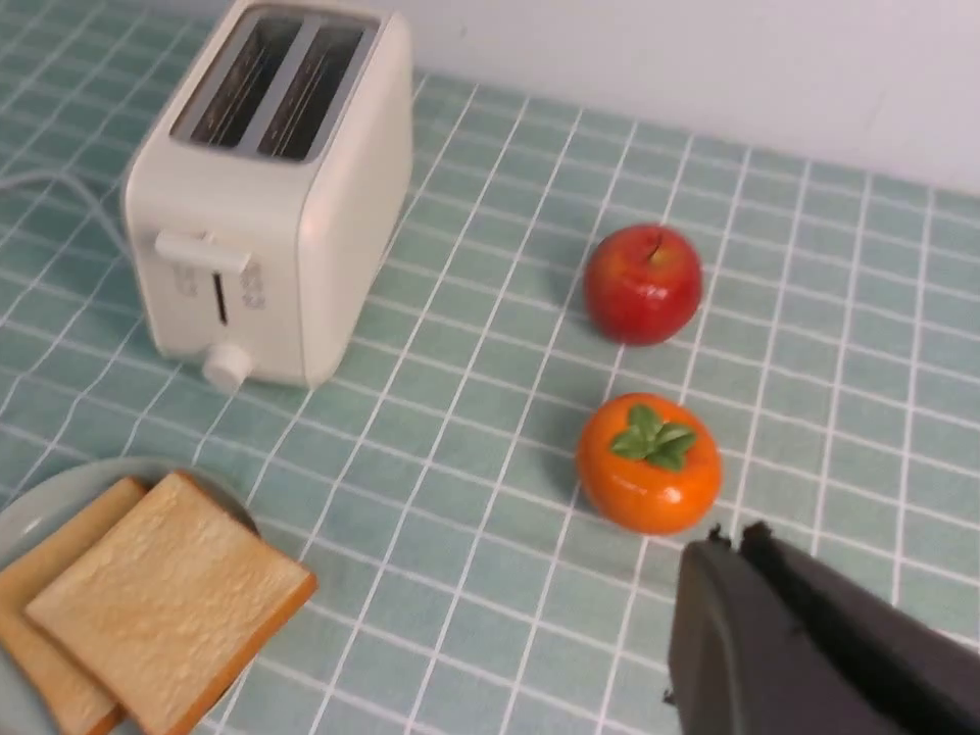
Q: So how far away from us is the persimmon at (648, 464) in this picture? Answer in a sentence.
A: Seen from the camera, the persimmon at (648, 464) lies at a depth of 54.0 centimeters.
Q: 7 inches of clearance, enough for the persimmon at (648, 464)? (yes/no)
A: Yes.
